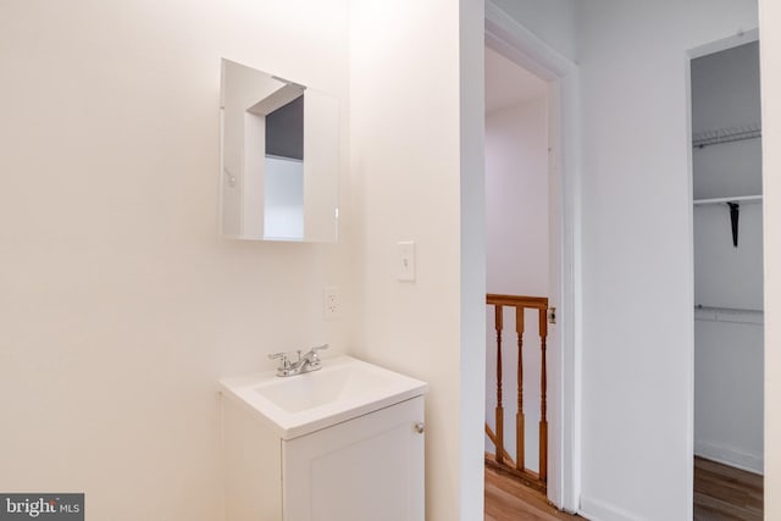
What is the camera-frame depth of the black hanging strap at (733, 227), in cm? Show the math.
Opposite edges: (730, 201), (736, 247)
Physical size across the line of sight: about 27.8 cm
Apparent size = sqrt((736 - 730)^2 + (247 - 201)^2) = 46 px
Focal length: about 390 px
Depth = focal length * physical size / apparent size = 390 * 27.8 / 46 = 235.7 cm
